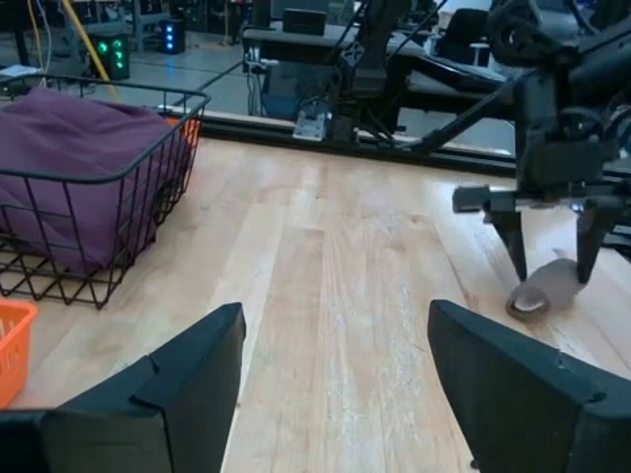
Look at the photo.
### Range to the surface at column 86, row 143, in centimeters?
41.1

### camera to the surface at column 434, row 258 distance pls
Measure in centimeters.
47.2

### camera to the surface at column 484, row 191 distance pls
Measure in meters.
0.422

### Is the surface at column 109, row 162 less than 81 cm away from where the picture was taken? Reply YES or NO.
YES

